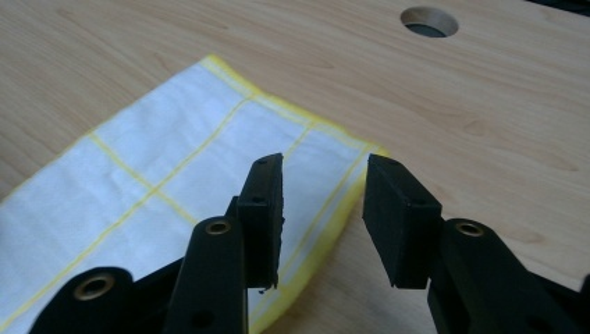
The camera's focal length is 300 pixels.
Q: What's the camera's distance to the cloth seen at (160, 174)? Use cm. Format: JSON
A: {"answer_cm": 16.9}
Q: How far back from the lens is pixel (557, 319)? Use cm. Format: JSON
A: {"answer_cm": 4.6}
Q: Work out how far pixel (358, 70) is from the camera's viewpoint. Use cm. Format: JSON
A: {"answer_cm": 22.4}
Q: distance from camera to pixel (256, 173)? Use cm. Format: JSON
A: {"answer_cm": 9.0}
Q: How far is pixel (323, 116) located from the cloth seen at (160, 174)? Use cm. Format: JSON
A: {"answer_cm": 10.5}
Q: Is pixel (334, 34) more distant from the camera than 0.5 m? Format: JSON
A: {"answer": false}
